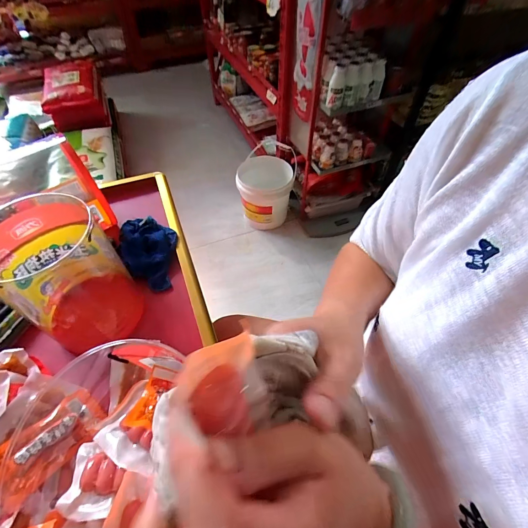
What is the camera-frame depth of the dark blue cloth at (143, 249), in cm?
54.0
